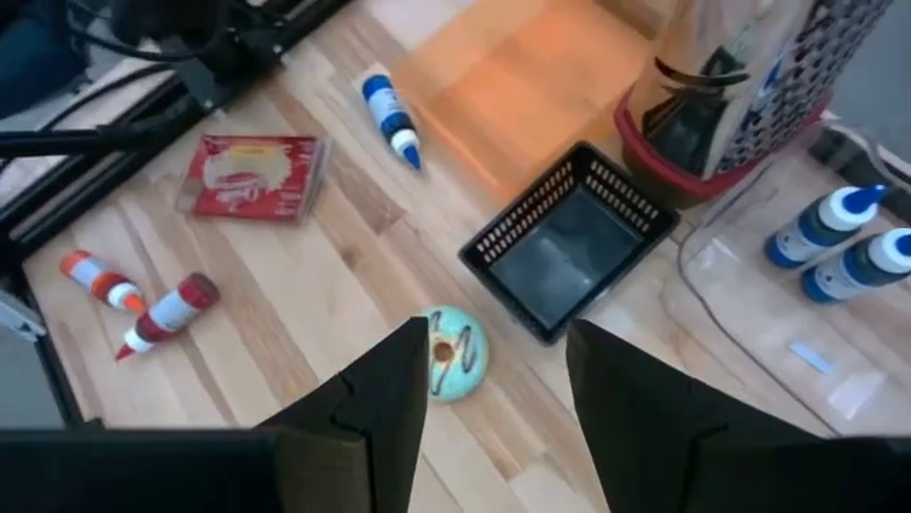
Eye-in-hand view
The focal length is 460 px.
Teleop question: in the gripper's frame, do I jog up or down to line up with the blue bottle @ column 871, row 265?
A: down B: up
A
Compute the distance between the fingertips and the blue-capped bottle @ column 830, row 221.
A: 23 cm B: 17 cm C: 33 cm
C
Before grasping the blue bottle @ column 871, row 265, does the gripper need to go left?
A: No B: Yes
A
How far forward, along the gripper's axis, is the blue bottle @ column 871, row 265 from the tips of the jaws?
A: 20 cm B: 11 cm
A
